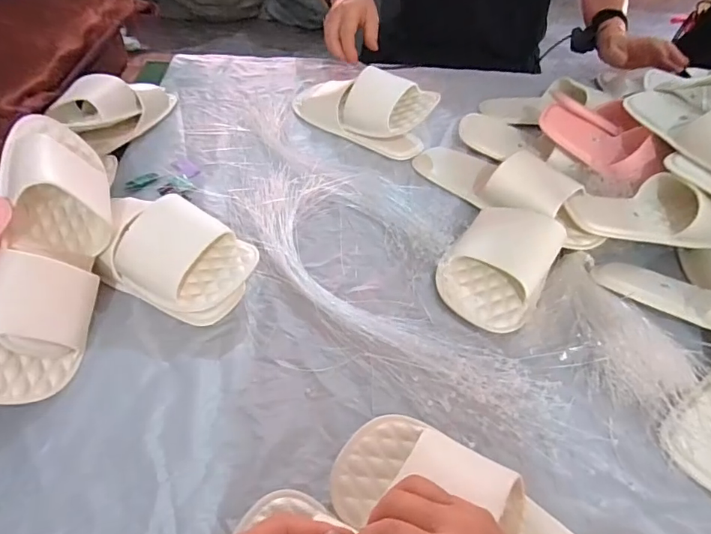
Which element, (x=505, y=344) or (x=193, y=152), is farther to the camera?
(x=193, y=152)

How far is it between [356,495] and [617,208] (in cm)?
45.5

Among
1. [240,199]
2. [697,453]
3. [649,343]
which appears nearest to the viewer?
[697,453]

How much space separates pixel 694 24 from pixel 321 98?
1.141 meters

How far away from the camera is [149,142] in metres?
0.681

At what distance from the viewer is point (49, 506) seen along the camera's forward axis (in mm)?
353

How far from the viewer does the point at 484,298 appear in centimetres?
50.4

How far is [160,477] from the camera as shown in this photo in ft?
1.211

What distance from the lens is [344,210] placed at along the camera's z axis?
1.953ft

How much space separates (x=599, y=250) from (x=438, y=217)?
191 millimetres

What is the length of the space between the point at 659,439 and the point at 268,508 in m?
0.336

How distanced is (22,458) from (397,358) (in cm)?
31.9

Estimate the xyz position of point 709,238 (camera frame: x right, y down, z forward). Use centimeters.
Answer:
(40.4, -3.3, 54.1)

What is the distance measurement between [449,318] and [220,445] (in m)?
0.247

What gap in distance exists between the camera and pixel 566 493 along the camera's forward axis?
1.250ft

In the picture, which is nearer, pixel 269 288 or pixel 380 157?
pixel 269 288

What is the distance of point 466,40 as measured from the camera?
1001 mm

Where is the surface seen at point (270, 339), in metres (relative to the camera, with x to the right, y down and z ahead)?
(-0.083, 0.071, 0.464)

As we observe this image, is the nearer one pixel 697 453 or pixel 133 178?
pixel 697 453

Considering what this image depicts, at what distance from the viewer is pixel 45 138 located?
1.436ft

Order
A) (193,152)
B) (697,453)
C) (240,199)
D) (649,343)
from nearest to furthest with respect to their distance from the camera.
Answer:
(697,453), (649,343), (240,199), (193,152)

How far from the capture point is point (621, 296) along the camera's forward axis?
19.17 inches

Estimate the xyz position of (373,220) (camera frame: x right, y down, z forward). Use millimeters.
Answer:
(22, -57, 584)
